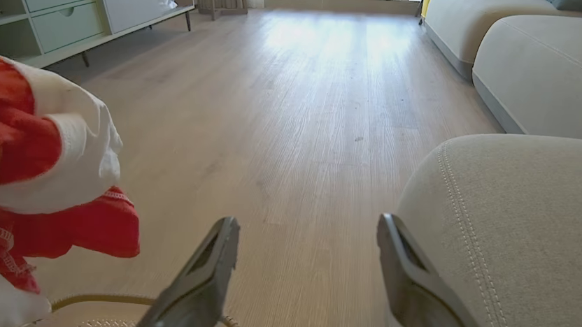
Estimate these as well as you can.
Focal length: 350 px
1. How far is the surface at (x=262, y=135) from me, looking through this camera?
Approximately 120.1 centimeters.
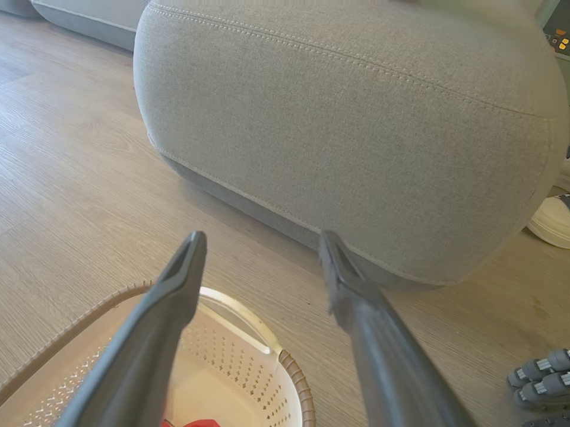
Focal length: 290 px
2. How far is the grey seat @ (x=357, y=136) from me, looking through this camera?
Approximately 30.8 centimeters.
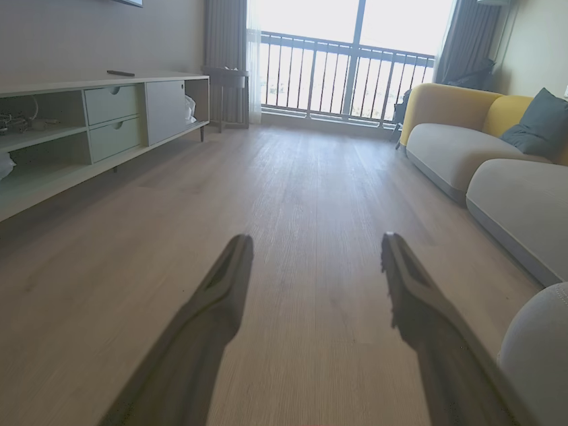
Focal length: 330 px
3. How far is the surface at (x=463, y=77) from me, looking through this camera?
Approximately 301.8 centimeters.
